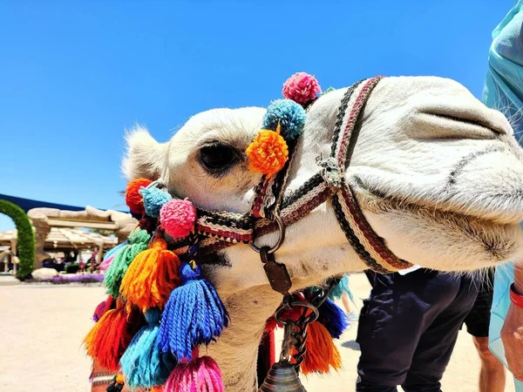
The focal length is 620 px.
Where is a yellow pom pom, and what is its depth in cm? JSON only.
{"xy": [268, 152], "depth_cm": 72.8}
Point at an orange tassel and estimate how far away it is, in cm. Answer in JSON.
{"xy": [151, 277], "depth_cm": 77.2}
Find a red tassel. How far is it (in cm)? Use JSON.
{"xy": [112, 335], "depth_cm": 81.8}
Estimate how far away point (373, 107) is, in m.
0.69
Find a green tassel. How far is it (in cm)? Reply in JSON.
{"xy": [125, 260], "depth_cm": 82.8}
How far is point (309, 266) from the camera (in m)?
0.73
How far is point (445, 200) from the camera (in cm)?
60.3
